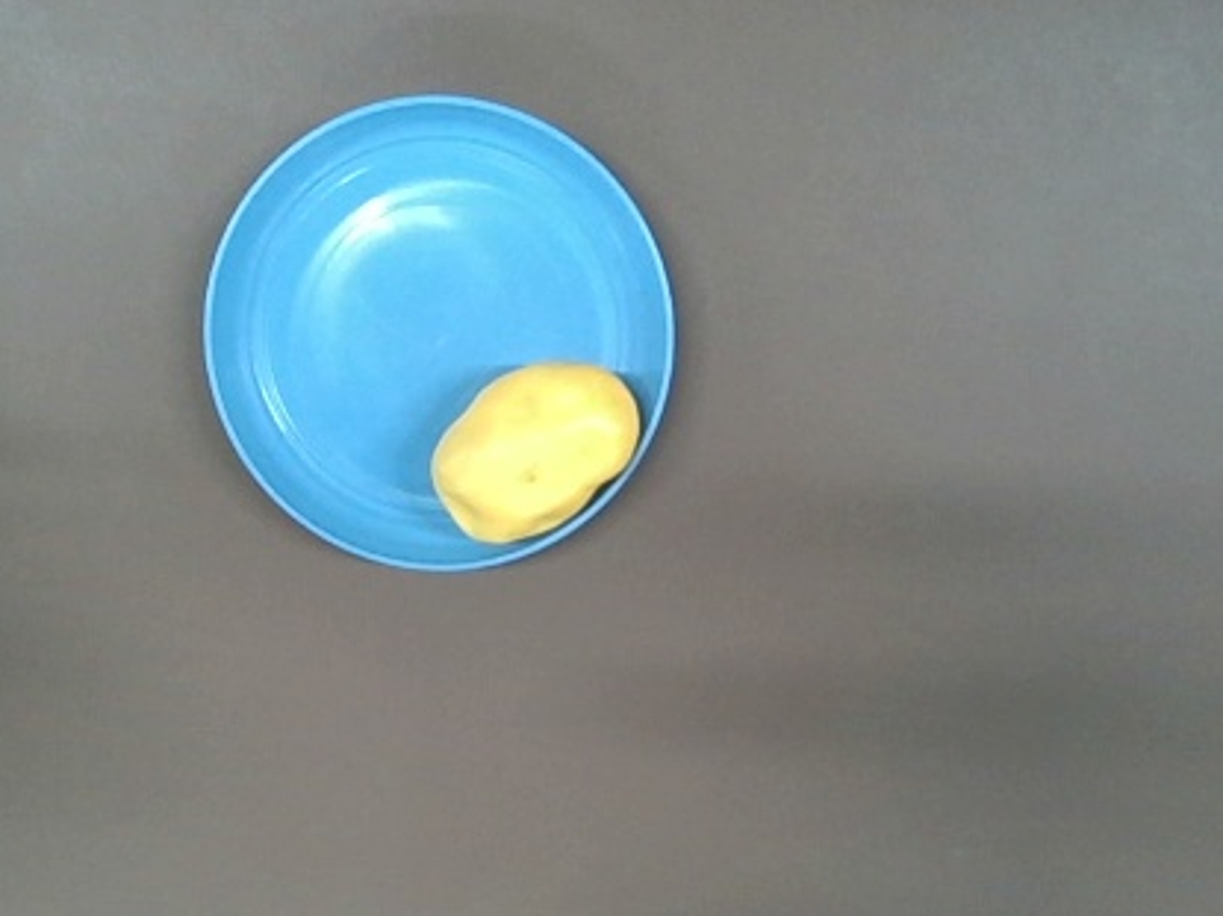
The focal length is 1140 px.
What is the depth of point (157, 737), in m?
0.559
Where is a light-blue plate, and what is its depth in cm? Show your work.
Pixel: (428, 245)
Edges: (440, 98), (440, 569)
Span in pixels = 569 - 98 = 471 px
Actual span ~ 20.1 cm
Depth = focal length * actual span / span in pixels = 1140 * 20.1 / 471 = 48.6 cm
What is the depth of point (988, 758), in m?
0.557
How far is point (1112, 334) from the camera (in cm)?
50.3
